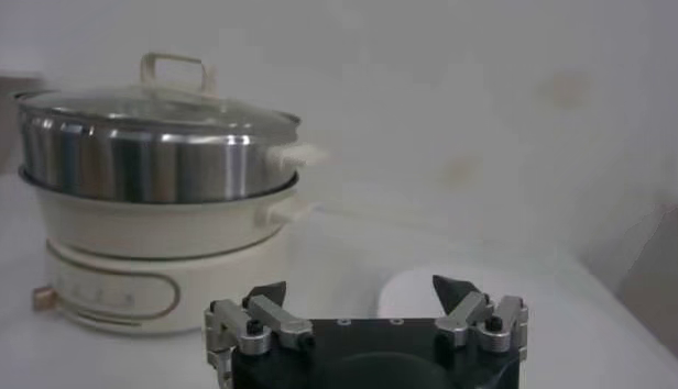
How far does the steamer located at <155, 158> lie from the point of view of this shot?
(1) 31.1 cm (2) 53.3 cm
(1) 31.1 cm
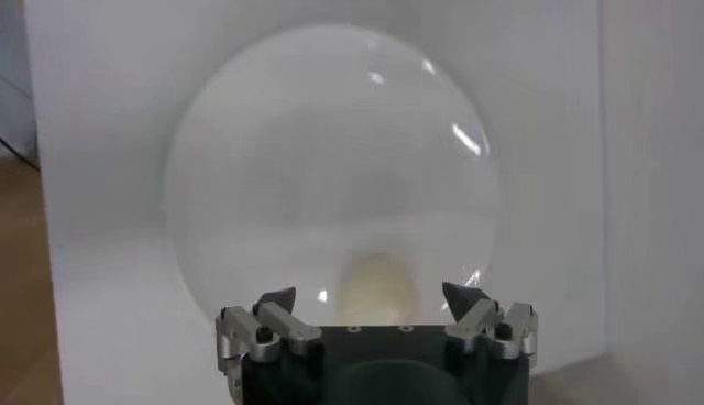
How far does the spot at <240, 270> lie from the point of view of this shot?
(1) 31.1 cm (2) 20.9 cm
(1) 31.1 cm
